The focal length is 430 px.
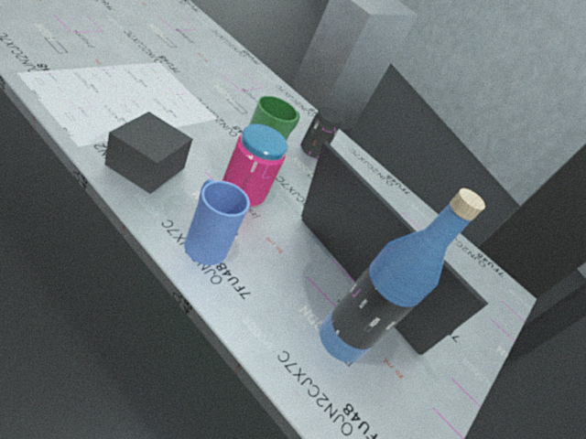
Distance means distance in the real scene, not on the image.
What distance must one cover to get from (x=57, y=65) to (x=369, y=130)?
7.430ft

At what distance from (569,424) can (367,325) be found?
1.716m

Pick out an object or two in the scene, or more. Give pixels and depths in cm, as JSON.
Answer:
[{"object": "laptop", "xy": [363, 235], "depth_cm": 65.9}, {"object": "jar", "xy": [256, 162], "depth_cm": 69.3}, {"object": "mug", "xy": [215, 225], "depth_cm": 58.6}]

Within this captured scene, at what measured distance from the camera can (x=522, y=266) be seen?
85.79 inches

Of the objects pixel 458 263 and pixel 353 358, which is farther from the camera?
pixel 458 263

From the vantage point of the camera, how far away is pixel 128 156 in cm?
67.0

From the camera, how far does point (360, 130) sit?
9.220ft

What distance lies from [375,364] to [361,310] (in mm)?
134

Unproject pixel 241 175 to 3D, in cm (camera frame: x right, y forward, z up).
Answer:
(-8.6, 71.7, 7.3)

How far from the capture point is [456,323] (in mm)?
578

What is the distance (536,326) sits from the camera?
6.002 ft

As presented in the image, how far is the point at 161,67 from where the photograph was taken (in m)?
0.969

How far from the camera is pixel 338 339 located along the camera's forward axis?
600 millimetres

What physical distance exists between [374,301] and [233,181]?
12.86 inches

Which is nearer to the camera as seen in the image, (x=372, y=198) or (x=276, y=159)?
(x=372, y=198)

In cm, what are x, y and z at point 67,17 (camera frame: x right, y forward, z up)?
(-49.9, 95.8, 44.6)

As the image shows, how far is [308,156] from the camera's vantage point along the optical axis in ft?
3.125

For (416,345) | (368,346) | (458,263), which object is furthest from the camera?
(458,263)
